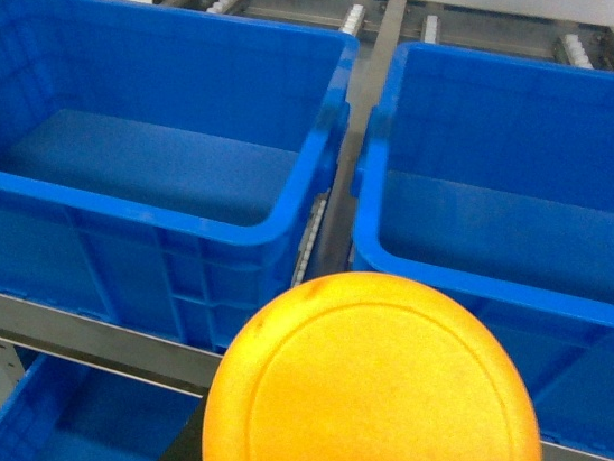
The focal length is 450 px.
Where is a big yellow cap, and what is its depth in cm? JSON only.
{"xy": [362, 392], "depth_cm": 7.1}
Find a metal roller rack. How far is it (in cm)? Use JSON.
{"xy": [384, 21], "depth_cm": 88.2}
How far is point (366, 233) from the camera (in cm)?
27.0
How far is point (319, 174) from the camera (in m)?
0.350
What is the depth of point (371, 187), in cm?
30.1
